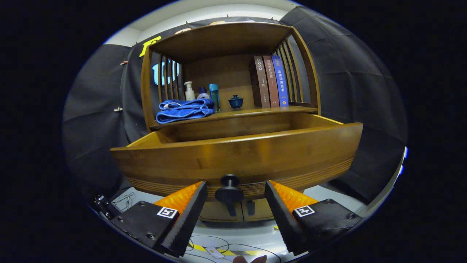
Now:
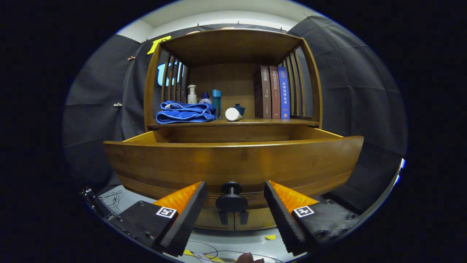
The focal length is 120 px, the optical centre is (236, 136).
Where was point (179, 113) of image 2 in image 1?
[178, 111]
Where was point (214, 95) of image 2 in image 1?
[211, 89]
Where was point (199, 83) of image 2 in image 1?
[194, 78]
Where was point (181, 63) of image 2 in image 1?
[174, 61]
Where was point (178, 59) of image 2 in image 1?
[171, 58]
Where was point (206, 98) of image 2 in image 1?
[203, 93]
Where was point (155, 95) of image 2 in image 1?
[153, 95]
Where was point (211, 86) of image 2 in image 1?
[207, 80]
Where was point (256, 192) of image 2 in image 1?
[254, 183]
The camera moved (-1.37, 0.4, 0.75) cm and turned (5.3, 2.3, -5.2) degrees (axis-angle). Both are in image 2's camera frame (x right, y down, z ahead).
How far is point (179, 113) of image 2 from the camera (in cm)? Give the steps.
Match in image 1: (178, 111)
Lens distortion: too large to triangulate
Estimated depth ≈ 31.4 cm
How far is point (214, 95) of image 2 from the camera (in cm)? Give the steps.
Match in image 1: (211, 89)
Lens distortion: too large to triangulate
Estimated depth ≈ 47.4 cm
